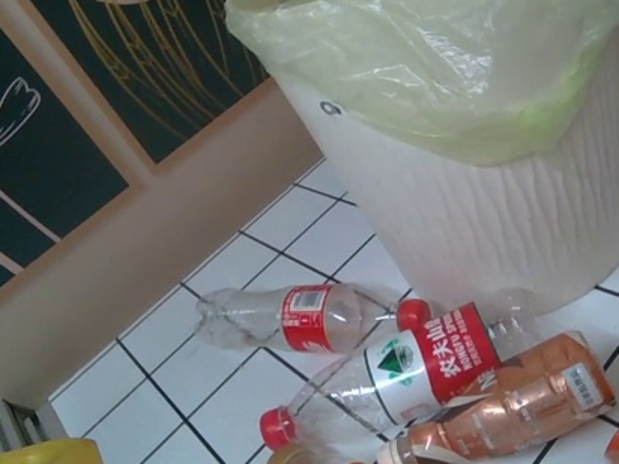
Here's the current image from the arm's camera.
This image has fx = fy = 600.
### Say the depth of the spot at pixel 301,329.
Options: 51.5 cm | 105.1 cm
51.5 cm

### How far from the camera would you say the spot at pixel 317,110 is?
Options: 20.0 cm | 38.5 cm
38.5 cm

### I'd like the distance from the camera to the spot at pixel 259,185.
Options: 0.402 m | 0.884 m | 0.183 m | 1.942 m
0.884 m

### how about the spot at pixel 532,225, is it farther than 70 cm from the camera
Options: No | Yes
No

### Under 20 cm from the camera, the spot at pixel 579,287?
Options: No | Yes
No

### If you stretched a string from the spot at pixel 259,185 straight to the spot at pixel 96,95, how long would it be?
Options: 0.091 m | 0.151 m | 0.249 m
0.249 m

